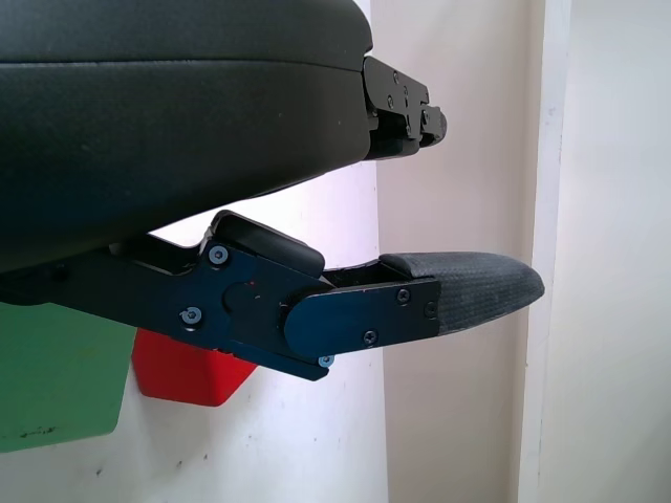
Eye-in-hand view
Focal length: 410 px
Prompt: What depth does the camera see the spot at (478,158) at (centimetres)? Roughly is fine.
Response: about 49 cm

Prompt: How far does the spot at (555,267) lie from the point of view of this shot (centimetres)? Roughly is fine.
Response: about 49 cm

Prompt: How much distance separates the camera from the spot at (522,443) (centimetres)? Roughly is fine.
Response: about 51 cm

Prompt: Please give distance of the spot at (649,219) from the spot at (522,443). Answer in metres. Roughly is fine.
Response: about 0.31 m

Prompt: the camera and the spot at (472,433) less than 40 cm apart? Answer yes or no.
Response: no

